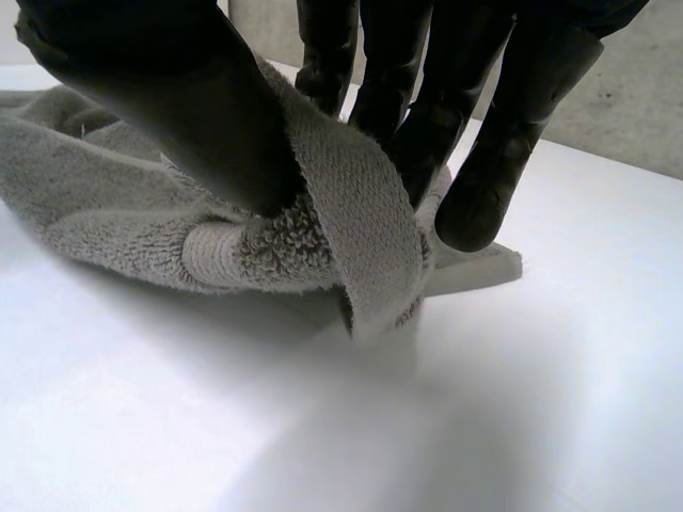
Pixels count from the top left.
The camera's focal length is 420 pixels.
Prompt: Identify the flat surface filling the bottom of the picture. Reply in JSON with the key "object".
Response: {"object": "white tabletop"}

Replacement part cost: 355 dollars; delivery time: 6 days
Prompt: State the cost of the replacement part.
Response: 355 dollars

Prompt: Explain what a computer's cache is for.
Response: A cache keeps frequently used data close at hand so it can be accessed faster.

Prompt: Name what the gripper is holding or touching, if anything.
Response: A grey towel

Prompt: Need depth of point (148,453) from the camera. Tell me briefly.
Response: Point (148,453) sits about 15.8 centimeters away.

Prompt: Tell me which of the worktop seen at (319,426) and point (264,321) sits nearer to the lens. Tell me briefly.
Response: The worktop seen at (319,426) sits closer.

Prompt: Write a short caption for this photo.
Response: Black robotic hand gripping a grey towel

